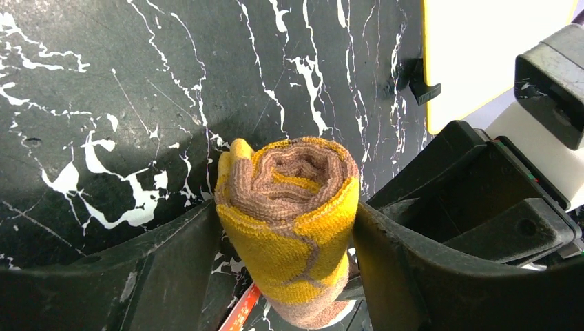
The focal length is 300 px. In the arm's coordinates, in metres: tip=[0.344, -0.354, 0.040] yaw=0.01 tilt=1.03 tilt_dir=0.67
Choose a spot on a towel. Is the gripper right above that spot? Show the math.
Towel: at (286, 189)
Spot straight below the gripper: (242, 192)
Gap right in the picture ≈ -0.020 m, ignoring height (the point only appears right of the landing spot because of the viewpoint)
Gap up in the picture ≈ 0.019 m
Picture right, in the arm's axes = (cos(yaw), sin(yaw)) = (cos(0.01), sin(0.01)) = (1.000, 0.010)
Picture up, in the arm's axes = (-sin(yaw), cos(yaw)) = (-0.010, 1.000)
Move = gap right × picture right + gap up × picture up = -0.020 × (1.000, 0.010) + 0.019 × (-0.010, 1.000) = (-0.020, 0.019) m
New position = tip + move = (0.344, -0.354) + (-0.020, 0.019) = (0.324, -0.335) m
Length of the move = √((-0.020)² + 0.019²) = 0.028 m
Lined up (within 0.02 m)? 0.028 ≥ 0.02, so no
